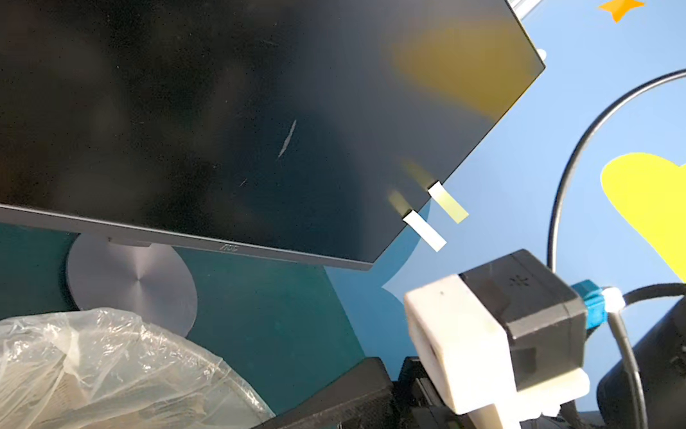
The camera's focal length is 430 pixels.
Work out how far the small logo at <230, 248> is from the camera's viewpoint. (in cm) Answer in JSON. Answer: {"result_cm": 46.9}
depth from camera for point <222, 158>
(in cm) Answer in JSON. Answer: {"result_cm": 37.6}
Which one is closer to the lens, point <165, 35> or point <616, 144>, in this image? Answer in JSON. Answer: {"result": "point <165, 35>"}
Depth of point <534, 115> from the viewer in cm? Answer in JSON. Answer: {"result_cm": 86.9}
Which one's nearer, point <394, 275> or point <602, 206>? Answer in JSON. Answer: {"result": "point <602, 206>"}
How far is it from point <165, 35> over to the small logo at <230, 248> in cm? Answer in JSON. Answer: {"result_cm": 24.9}
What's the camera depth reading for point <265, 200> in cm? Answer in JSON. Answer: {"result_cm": 45.4}
